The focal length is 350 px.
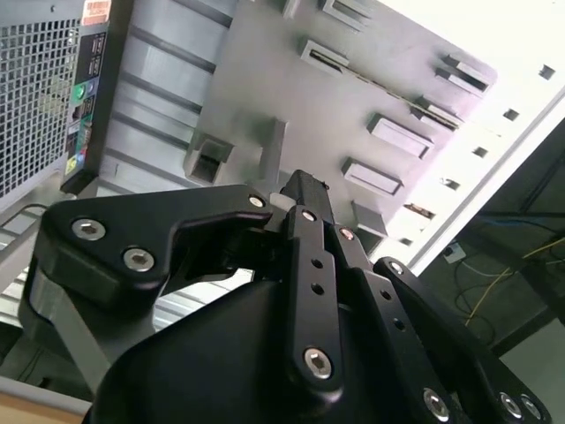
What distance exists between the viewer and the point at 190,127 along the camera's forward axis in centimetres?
33.1

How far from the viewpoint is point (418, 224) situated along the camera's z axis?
1.241 ft

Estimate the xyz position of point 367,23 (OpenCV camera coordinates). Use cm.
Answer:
(6.3, -13.6, 25.4)

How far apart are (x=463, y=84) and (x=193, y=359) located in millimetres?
289

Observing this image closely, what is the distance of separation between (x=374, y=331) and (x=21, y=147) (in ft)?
0.82

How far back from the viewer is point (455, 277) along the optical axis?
1.49m

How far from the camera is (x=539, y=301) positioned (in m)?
1.56

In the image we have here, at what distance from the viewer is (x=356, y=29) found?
274mm

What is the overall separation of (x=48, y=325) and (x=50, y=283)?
0.52 inches

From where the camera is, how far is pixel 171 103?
0.32 meters

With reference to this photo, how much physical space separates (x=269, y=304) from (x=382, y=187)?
275 millimetres

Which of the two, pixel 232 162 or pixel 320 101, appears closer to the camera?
pixel 320 101

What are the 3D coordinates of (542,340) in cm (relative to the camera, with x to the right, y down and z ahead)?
(120.8, 60.7, 159.9)

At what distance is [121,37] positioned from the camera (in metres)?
0.27

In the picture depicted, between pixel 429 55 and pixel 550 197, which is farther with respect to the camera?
pixel 550 197

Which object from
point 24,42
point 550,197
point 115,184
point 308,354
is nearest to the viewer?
point 308,354

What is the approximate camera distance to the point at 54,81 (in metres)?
0.23

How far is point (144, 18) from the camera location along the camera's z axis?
0.927 feet

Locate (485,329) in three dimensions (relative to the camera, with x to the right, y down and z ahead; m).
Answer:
(0.984, 0.580, 1.665)

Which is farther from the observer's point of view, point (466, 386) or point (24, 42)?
point (24, 42)

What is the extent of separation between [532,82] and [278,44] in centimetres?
22.0

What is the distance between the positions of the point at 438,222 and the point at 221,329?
0.35 m

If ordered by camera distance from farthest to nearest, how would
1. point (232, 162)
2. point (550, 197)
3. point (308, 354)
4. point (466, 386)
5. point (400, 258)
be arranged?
point (550, 197)
point (400, 258)
point (232, 162)
point (466, 386)
point (308, 354)
